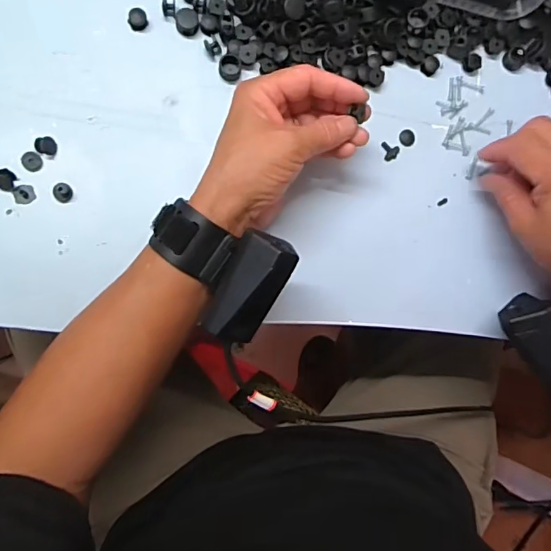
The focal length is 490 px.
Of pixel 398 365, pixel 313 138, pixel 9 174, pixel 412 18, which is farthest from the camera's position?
pixel 398 365

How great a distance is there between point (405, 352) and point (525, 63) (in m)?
0.301

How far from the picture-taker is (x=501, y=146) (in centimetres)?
35.4

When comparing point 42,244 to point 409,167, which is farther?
point 409,167

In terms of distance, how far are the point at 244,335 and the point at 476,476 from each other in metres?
0.354

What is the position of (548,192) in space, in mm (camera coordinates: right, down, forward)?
(176, -54, 315)

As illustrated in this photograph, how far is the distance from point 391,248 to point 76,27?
293mm

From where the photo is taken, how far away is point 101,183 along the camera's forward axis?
356 millimetres

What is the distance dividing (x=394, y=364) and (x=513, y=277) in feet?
0.634

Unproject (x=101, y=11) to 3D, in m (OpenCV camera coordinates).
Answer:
(-0.130, -0.196, 0.362)

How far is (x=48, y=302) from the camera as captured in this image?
13.22 inches

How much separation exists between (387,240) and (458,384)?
228 mm

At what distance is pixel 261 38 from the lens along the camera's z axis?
369 millimetres

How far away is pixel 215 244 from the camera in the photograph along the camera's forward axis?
0.990 feet

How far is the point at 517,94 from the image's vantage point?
1.342 feet

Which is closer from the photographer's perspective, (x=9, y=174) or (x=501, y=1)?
(x=9, y=174)

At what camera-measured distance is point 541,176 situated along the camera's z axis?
1.034ft

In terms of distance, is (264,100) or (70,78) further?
(70,78)

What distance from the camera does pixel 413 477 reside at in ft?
1.355

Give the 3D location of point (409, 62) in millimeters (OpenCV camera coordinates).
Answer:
(108, -172, 393)

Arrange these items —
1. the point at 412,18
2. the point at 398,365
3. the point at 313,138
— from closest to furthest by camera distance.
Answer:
the point at 313,138 → the point at 412,18 → the point at 398,365

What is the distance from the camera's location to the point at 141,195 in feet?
1.180

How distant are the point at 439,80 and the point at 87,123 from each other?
10.99 inches
